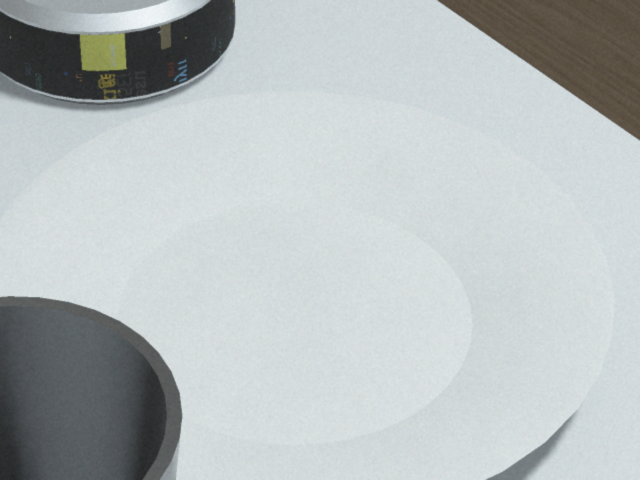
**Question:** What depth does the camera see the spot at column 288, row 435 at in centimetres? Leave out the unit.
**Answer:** 53.8

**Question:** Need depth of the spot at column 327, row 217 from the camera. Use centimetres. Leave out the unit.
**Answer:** 60.6

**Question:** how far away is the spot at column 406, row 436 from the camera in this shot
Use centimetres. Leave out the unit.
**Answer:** 53.3

